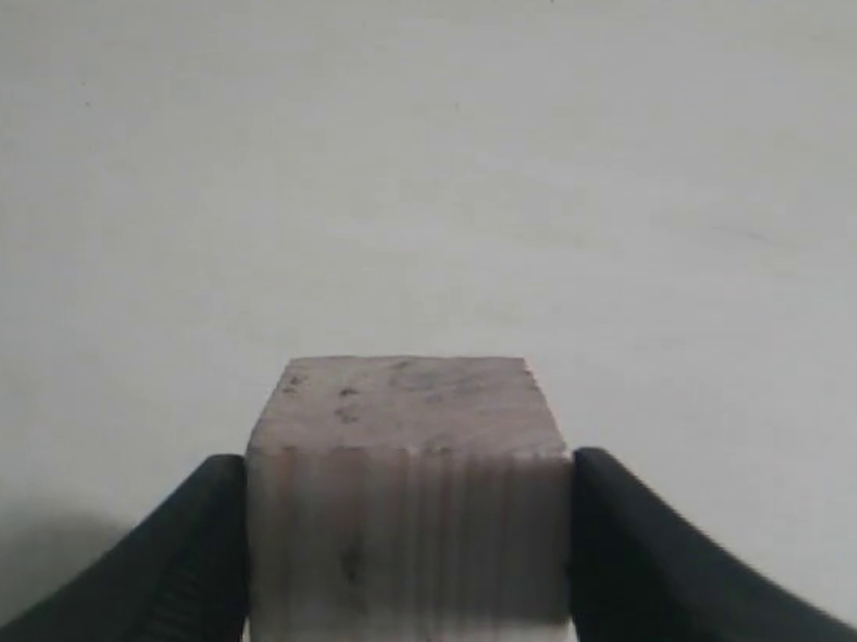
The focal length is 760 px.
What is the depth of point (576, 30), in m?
0.395
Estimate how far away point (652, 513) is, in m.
0.091
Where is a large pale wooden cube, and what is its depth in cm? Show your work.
Position in the image: (408, 478)
Edge pixels: (249, 528), (566, 528)
Size in the image = 566 − 249 = 317 px
Real size ≈ 4.3 cm
Distance = focal length × real size ÷ size in the image = 760 × 4.3 ÷ 317 = 10.3 cm
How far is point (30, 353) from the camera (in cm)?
38.6
